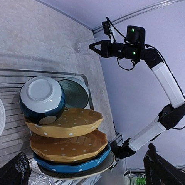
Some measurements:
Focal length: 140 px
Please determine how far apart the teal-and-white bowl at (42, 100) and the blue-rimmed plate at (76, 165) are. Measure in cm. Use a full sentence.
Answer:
The actual distance between the teal-and-white bowl at (42, 100) and the blue-rimmed plate at (76, 165) is close to 14.3 centimeters.
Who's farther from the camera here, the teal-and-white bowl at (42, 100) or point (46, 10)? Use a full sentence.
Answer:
Given the teal-and-white bowl at (42, 100) and point (46, 10), the farther one from the lens is point (46, 10).
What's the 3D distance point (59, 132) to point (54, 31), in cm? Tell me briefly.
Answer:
Point (59, 132) and point (54, 31) are 45.0 centimeters apart.
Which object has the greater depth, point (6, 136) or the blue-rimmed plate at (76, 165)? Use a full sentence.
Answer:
Comparing the blue-rimmed plate at (76, 165) and point (6, 136), the more distant object is point (6, 136).
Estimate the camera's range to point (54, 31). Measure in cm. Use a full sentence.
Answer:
From where the picture was taken, point (54, 31) is about 52.5 centimeters away.
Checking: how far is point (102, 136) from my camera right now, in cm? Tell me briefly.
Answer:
Point (102, 136) has a depth from the camera of 34.0 centimeters.
